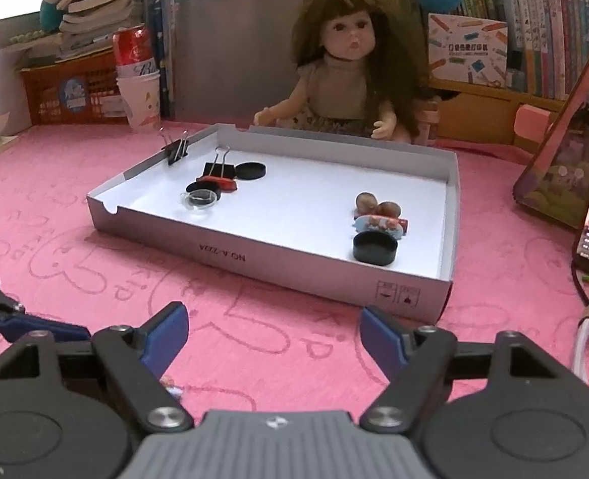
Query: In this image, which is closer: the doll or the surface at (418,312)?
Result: the surface at (418,312)
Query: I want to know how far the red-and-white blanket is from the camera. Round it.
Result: This image doesn't seem to have a red-and-white blanket in it.
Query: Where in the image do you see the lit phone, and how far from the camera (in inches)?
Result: I don't see the lit phone anywhere in the frame.
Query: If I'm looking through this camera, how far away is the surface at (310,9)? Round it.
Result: 15 inches
